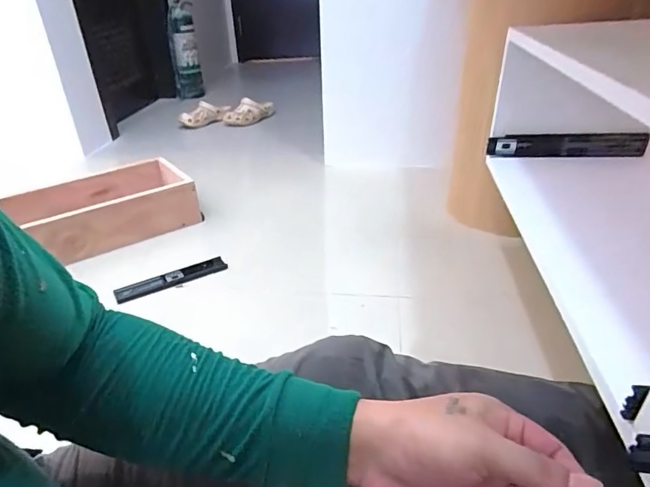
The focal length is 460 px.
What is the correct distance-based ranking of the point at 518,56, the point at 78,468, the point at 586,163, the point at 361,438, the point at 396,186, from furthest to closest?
1. the point at 396,186
2. the point at 586,163
3. the point at 518,56
4. the point at 78,468
5. the point at 361,438

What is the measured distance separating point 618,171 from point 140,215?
106.9cm

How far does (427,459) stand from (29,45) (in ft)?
6.660

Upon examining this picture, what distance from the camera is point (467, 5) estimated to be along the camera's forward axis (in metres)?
1.298

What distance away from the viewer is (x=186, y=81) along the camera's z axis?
2.722m

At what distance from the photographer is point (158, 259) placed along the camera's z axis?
3.901ft

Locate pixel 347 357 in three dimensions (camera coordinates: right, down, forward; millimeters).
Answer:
(21, 117, 466)

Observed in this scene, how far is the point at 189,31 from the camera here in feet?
8.561

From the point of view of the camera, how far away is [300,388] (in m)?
0.317

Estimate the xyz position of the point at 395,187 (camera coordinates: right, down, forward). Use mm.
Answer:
(225, -179, 1549)

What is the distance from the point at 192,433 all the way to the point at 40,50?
1916 millimetres

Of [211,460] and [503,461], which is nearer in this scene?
[503,461]

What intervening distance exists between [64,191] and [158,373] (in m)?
1.137

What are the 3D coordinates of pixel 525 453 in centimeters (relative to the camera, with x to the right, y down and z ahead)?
(11.4, 12.2, 26.9)

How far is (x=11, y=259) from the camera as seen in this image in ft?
0.814

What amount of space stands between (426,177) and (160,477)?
1.276 m

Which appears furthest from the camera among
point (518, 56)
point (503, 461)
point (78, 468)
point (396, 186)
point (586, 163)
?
point (396, 186)

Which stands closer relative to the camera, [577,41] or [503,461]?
[503,461]

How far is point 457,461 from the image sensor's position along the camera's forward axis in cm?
26.8

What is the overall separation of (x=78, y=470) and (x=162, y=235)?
0.885m

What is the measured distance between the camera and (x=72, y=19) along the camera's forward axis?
1897 mm

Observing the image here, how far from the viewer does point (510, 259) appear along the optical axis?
105.6cm

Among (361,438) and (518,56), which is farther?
(518,56)
